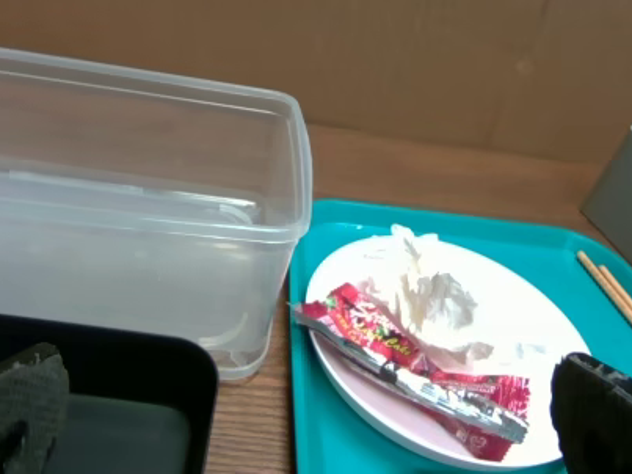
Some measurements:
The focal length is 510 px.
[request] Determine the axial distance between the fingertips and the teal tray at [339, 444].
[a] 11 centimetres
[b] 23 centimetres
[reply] [a] 11 centimetres
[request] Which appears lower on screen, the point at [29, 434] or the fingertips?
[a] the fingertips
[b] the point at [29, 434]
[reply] [b] the point at [29, 434]
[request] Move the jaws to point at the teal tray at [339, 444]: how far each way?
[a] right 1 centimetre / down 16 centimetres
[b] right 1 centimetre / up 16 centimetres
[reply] [a] right 1 centimetre / down 16 centimetres
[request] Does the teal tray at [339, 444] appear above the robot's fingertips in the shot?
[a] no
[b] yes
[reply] [a] no
